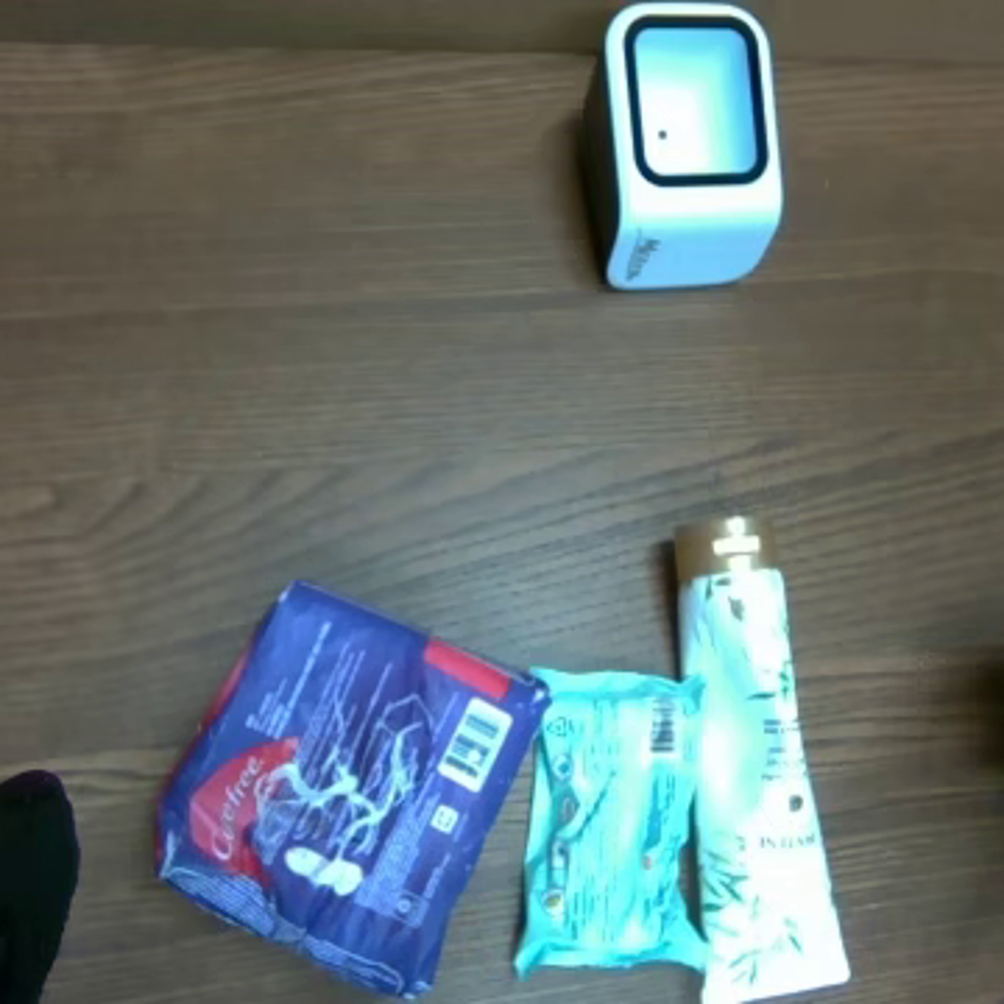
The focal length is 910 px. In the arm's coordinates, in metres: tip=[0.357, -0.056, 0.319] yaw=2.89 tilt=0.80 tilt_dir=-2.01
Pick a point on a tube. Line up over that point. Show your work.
Tube: at (762, 852)
Going straight down, the gripper lands at: (395, 815)
Error right in the picture ~ 0.158 m
Error up in the picture ~ -0.014 m
Picture right, in the arm's axes = (cos(yaw), sin(yaw)) = (cos(2.89), sin(2.89)) = (-0.969, 0.249)
Picture up, in the arm's axes = (-sin(yaw), cos(yaw)) = (-0.249, -0.969)
Move = error right * picture right + error up * picture up = 0.158 * (-0.969, 0.249) + (-0.014) * (-0.249, -0.969) = (-0.150, 0.053) m
New position = tip + move = (0.357, -0.056) + (-0.150, 0.053) = (0.207, -0.003) m
Length of the move = sqrt((-0.150)**2 + 0.053**2) = 0.159 m
Lined up before the move (within 0.02 m)? 0.159 >= 0.02, so no
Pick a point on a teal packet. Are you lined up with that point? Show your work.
Teal packet: at (606, 918)
Going straight down, the gripper lands at: (395, 815)
Error right in the picture ~ 0.091 m
Error up in the picture ~ -0.041 m
Picture right, in the arm's axes = (cos(yaw), sin(yaw)) = (cos(2.89), sin(2.89)) = (-0.969, 0.249)
Picture up, in the arm's axes = (-sin(yaw), cos(yaw)) = (-0.249, -0.969)
Move = error right * picture right + error up * picture up = 0.091 * (-0.969, 0.249) + (-0.041) * (-0.249, -0.969) = (-0.078, 0.062) m
New position = tip + move = (0.357, -0.056) + (-0.078, 0.062) = (0.279, 0.006) m
Length of the move = sqrt((-0.078)**2 + 0.062**2) = 0.100 m
Lined up (within 0.02 m)? 0.100 >= 0.02, so no
